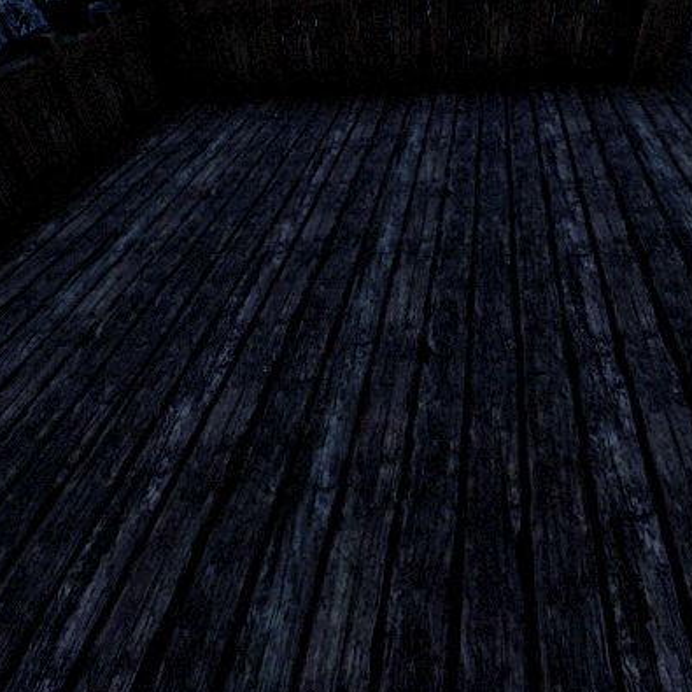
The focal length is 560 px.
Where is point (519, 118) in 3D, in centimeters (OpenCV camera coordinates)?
(167, -215, 575)

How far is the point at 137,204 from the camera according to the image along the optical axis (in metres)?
4.95

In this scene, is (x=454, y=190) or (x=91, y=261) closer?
(x=91, y=261)

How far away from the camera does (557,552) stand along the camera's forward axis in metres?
1.98

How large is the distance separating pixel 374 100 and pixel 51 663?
6273 millimetres

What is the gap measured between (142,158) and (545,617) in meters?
5.58

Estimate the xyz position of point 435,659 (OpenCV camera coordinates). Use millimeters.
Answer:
(290, 1024, 1708)

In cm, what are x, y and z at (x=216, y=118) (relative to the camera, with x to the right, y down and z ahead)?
(-146, -250, 668)

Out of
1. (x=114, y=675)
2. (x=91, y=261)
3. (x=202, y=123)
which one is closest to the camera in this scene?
(x=114, y=675)

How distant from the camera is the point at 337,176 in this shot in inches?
198

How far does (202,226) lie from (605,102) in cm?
418

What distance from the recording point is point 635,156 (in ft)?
15.6

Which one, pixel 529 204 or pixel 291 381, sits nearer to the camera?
pixel 291 381

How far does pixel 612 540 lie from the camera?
6.57ft

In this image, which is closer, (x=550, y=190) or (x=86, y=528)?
(x=86, y=528)

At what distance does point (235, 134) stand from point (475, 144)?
2.50m

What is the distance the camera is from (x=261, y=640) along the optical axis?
5.94ft

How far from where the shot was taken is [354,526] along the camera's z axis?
2.15 metres

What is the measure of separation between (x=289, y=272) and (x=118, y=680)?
262 centimetres

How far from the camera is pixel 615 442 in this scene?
2.38m

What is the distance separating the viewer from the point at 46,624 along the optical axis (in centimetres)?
193

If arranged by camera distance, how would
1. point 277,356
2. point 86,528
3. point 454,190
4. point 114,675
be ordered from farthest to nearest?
point 454,190
point 277,356
point 86,528
point 114,675

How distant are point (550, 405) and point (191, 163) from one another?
4.33 m
